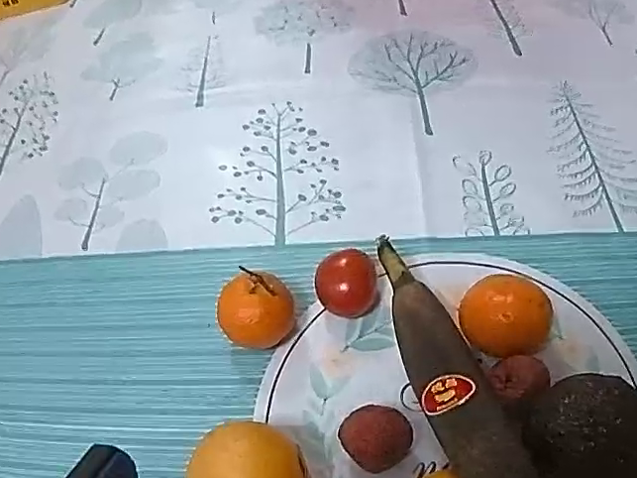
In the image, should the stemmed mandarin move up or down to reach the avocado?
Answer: Down.
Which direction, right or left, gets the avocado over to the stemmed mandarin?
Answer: Left.
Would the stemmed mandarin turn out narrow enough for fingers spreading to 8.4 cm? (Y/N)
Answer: Y.
